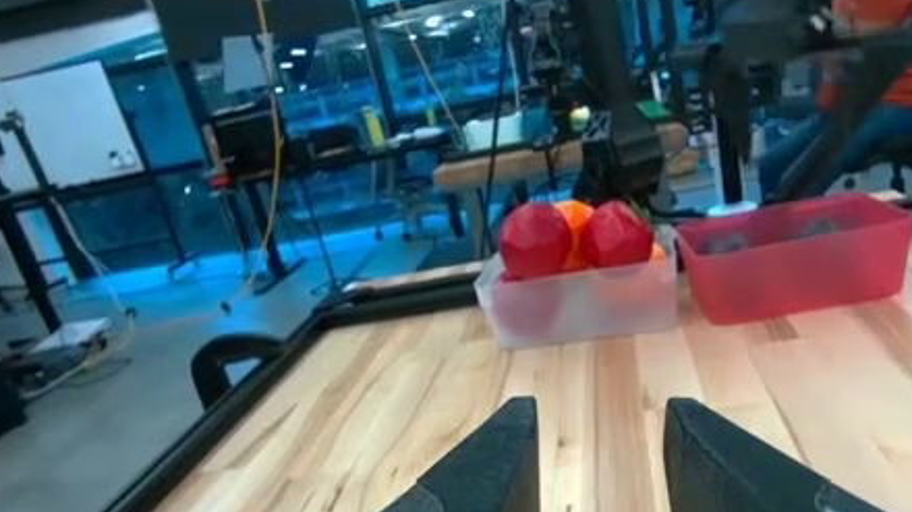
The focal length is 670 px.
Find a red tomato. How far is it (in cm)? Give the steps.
Location: (535, 233)
Edge pixels: (500, 241), (573, 241)
Apparent size = 573 − 500 = 73 px
Real size ≈ 6.4 cm
Depth = focal length × real size / apparent size = 670 × 6.4 / 73 = 58.7 cm
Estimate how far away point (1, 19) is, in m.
3.589
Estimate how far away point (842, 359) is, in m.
0.487
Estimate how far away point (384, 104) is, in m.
3.686
